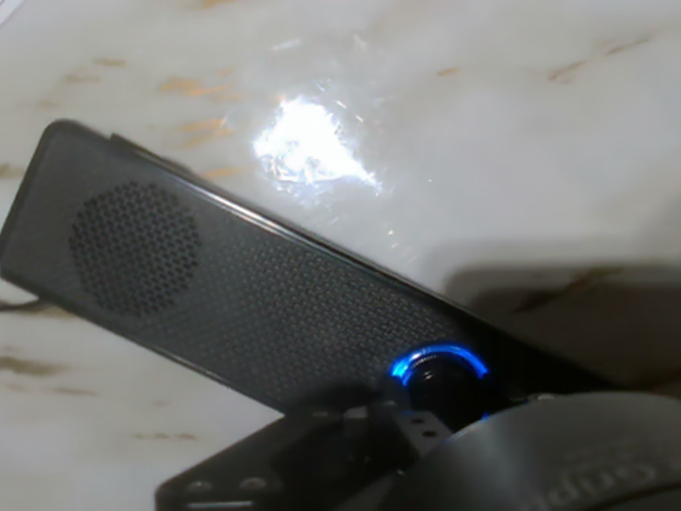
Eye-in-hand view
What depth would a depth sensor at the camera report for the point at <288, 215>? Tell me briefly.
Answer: About 27.1 centimeters.
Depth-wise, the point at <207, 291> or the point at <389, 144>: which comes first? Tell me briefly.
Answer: The point at <207, 291>, it seems.
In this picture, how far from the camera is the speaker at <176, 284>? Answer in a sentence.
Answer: The speaker at <176, 284> sits about 22.8 centimeters away.
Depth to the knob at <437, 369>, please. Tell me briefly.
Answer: 21.7 centimeters.
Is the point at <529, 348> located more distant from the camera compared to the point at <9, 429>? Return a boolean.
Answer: False
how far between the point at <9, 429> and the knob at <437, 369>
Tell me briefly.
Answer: Somewhere around 19.9 centimeters.
